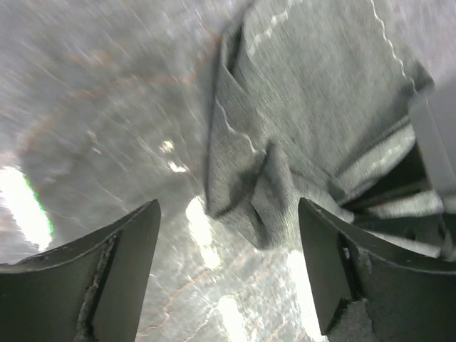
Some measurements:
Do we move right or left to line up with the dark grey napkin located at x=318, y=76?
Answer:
right
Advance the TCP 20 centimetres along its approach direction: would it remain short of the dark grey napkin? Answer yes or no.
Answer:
no
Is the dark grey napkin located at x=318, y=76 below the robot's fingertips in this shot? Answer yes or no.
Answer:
no
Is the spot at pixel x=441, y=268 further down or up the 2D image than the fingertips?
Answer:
down
